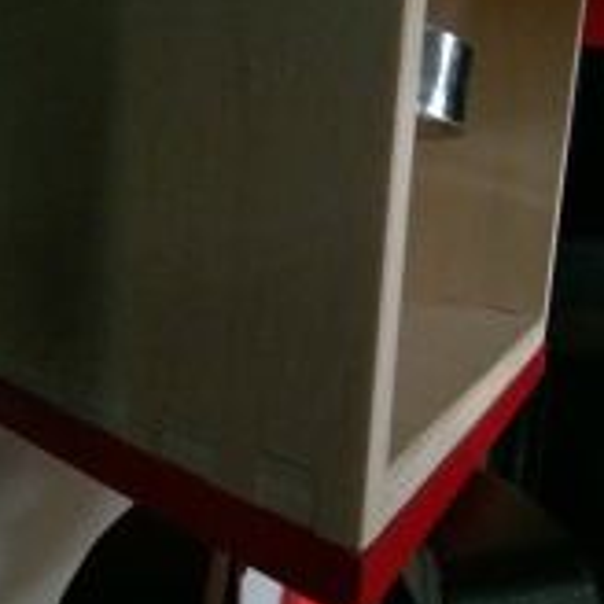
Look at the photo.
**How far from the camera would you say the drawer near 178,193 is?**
Approx. 7.0 cm.

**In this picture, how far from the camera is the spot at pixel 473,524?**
Approx. 8.2 cm.

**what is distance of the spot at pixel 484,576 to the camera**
Approx. 7.3 cm.

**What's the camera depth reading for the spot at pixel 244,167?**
Approx. 6.5 cm.

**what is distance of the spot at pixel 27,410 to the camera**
Approx. 9.0 cm.

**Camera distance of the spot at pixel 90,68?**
Approx. 7.7 cm.

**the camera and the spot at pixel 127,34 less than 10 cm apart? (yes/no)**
Yes.

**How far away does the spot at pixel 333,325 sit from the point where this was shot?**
Approx. 6.0 cm.

